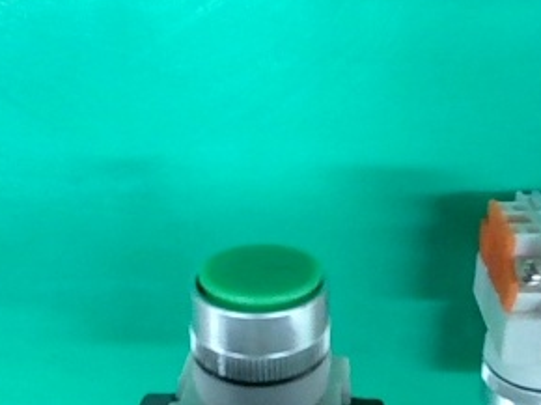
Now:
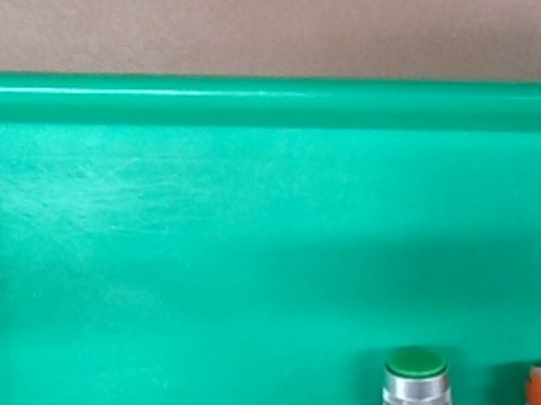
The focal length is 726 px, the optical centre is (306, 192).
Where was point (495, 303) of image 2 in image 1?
[446, 100]
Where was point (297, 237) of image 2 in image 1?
out of view
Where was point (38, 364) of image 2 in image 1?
out of view
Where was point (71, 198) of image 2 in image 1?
out of view
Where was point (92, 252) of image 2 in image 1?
out of view
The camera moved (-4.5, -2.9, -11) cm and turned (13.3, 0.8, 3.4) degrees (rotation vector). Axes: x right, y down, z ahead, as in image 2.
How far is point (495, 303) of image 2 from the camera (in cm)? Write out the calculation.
In image 1: (446, 100)
Lens distortion: small
Corrected for the turn = (446, 100) rotated by (-13.3, -0.8, -3.4) degrees = (434, 261)
Disparity in x = 434 - 495 = -61 px
Pixels from centre = 434 - 306 = 128 px
Depth = (focal length · move right - pixels from centre · move ahead) / disparity = (726 · (-4.5) - 128 · (-11)) / (-61) = (-3267 - (-1408)) / (-61) = -1859 / (-61) = 30.5 cm
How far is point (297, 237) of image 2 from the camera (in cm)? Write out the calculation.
In image 1: out of view, so can't triangulate
Estimated depth ≈ 30.4 cm
